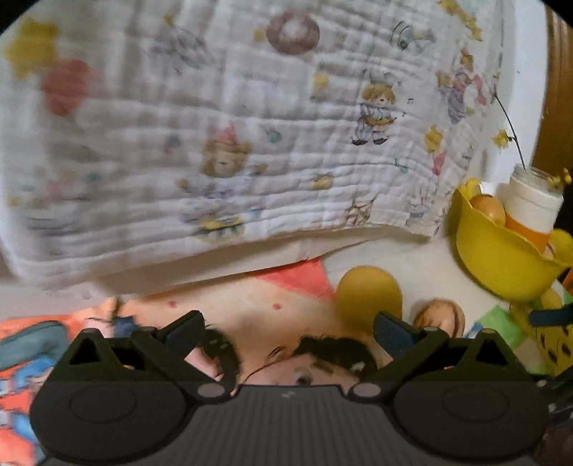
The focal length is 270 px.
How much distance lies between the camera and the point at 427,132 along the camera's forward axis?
0.674ft

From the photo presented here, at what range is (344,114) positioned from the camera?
0.560ft

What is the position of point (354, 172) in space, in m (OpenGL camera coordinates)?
(0.052, 0.061, -0.203)

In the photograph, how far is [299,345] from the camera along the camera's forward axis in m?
0.21

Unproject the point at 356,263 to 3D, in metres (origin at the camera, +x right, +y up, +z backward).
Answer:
(0.078, -0.017, -0.299)

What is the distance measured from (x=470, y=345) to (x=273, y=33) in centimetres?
18.3

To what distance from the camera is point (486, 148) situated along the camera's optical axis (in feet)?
1.03

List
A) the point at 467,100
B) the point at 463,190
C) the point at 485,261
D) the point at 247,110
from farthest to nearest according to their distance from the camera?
the point at 463,190, the point at 485,261, the point at 467,100, the point at 247,110

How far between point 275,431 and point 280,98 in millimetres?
164

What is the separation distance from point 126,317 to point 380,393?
0.22 m

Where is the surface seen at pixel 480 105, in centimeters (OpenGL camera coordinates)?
(21.1, 15.8, -20.4)

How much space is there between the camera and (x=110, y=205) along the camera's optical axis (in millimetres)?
111

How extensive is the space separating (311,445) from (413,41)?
0.25m

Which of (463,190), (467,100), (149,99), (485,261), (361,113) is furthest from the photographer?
(463,190)

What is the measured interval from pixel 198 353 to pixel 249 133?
0.16 metres

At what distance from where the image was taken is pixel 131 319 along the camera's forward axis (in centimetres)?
19.6

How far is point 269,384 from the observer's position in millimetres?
177

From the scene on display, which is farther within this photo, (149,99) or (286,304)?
(286,304)

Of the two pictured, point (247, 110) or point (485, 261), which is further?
point (485, 261)

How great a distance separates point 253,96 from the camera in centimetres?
13.7

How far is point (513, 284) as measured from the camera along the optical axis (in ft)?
0.77

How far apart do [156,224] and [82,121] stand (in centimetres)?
7.2

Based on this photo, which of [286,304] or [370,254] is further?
[370,254]
